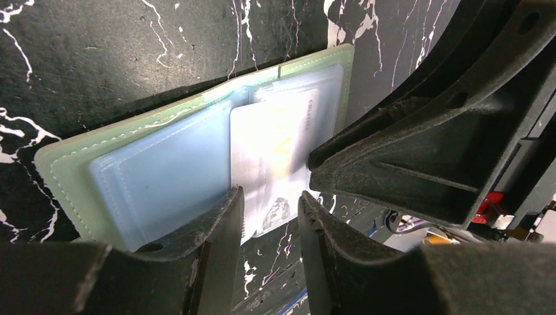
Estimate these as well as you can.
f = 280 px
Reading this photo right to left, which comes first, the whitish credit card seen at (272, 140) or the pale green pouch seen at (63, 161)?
The whitish credit card

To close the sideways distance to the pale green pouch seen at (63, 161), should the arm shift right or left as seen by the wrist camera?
Left

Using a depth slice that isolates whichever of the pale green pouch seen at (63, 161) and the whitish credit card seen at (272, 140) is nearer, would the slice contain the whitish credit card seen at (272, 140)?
No

